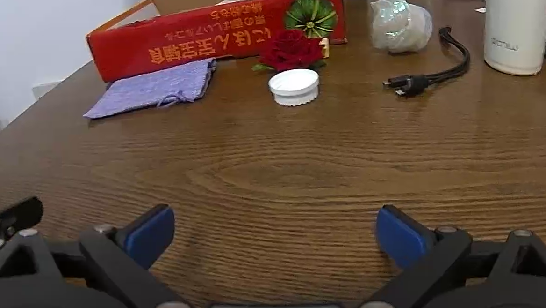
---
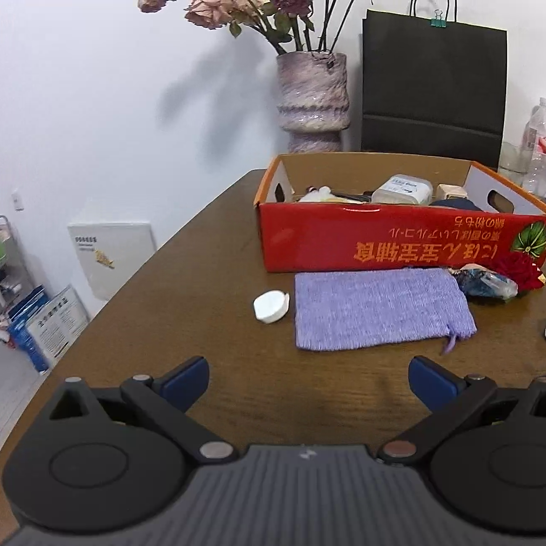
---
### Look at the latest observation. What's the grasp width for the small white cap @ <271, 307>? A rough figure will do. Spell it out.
three centimetres

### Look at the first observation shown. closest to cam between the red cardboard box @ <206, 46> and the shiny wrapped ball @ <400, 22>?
the shiny wrapped ball

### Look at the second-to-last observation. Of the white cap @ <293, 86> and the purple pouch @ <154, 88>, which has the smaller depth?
the white cap

